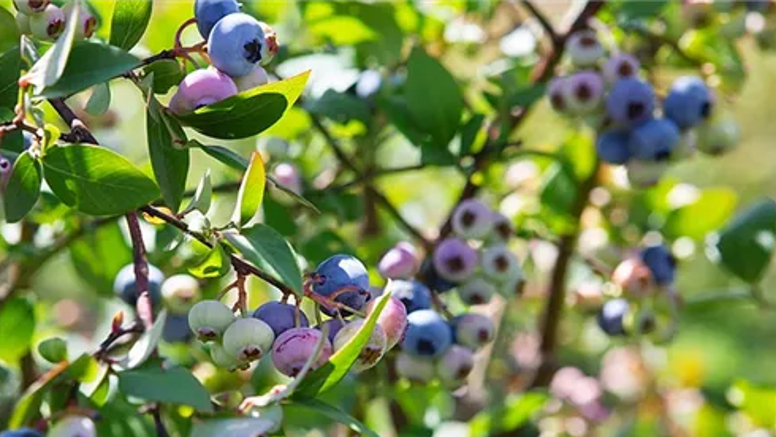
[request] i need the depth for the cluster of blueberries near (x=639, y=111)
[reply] 58.5 cm or so.
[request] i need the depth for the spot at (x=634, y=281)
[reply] 61.4 cm or so.
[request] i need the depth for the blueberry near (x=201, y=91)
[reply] 40.7 cm or so.
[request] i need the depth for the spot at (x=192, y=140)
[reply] 40.7 cm or so.
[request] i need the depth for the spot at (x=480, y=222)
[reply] 55.9 cm or so.
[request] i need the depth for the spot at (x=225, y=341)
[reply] 40.3 cm or so.
